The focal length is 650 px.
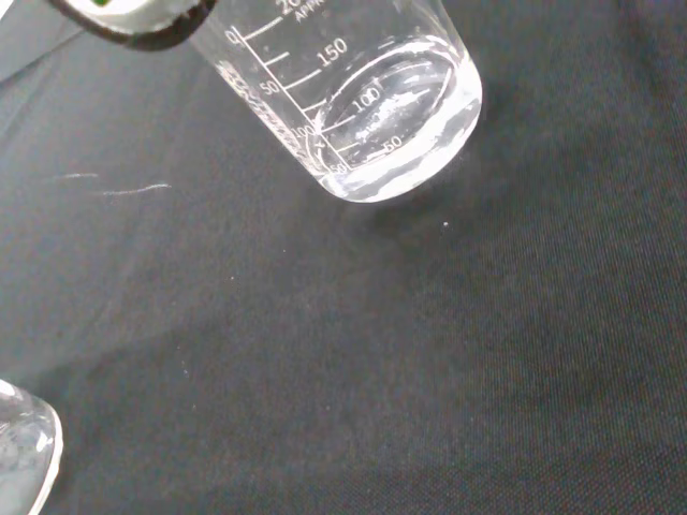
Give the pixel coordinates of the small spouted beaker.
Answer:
(366,107)

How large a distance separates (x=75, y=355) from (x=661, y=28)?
0.242 m

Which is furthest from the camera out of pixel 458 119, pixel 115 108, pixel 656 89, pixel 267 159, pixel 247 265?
pixel 115 108

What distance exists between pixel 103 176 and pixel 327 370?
0.744 ft

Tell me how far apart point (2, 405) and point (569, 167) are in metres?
0.200

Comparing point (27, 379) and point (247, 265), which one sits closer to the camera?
point (247, 265)

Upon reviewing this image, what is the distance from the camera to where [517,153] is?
0.645 feet

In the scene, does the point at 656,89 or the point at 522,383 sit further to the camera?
the point at 656,89

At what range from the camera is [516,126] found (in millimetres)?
204

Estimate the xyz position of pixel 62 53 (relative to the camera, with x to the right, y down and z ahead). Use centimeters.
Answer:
(-23.9, -17.4, 55.9)

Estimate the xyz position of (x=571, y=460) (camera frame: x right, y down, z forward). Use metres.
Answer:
(0.047, 0.042, 0.137)

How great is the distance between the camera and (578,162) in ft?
0.598

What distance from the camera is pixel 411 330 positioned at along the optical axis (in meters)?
0.180

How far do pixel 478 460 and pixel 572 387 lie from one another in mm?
27

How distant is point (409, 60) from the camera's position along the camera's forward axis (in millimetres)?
190

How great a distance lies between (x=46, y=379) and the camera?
0.890ft

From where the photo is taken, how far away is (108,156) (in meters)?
0.373

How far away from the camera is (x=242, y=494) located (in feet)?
0.590
